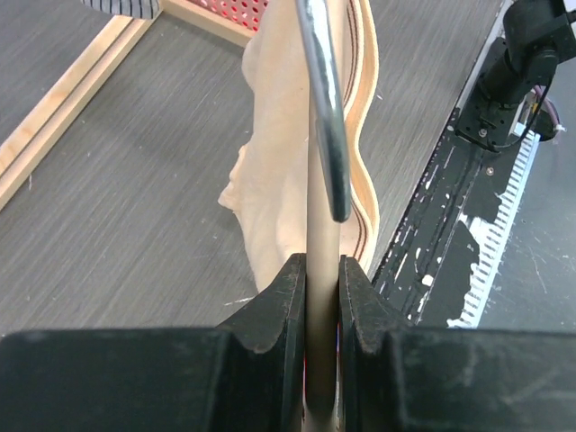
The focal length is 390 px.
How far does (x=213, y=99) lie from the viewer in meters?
0.491

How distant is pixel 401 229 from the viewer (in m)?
0.456

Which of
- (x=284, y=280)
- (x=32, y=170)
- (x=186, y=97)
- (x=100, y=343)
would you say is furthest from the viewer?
(x=186, y=97)

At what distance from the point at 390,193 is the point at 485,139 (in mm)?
162

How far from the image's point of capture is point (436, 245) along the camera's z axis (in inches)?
17.84

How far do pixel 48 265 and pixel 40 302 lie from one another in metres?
0.036

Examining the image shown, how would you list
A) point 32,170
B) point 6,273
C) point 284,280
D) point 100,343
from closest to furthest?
point 100,343 → point 284,280 → point 6,273 → point 32,170

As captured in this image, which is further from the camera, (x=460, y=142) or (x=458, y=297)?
(x=460, y=142)

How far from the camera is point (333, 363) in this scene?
110 mm

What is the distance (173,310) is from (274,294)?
33.2 cm

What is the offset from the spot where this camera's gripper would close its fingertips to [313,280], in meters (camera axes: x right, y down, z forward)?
(-0.004, 0.000, -0.035)

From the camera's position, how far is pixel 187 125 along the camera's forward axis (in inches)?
18.71

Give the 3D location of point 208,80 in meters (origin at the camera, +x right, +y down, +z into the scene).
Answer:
(-0.098, -0.170, 0.499)

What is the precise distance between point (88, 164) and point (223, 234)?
0.167m

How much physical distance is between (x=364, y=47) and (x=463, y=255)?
1.205 feet

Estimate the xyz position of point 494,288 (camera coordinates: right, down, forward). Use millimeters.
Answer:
(247, 86, 441)

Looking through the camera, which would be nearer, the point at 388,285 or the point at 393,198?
the point at 388,285

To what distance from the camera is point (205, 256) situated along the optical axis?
0.426m

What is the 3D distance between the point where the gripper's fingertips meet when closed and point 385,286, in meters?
0.306

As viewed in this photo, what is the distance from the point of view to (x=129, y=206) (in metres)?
0.436

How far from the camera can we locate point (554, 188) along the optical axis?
495 millimetres

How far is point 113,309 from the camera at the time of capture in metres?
0.400

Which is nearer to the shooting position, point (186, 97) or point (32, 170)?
point (32, 170)

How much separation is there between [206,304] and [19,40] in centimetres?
38.9

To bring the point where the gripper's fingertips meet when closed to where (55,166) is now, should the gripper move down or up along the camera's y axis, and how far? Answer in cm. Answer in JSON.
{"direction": "up", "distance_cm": 7.3}

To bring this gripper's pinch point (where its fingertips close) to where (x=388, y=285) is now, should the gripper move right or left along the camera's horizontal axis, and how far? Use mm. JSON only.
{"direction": "right", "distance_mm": 103}

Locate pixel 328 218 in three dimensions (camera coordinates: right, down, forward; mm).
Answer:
(12, 1, 114)
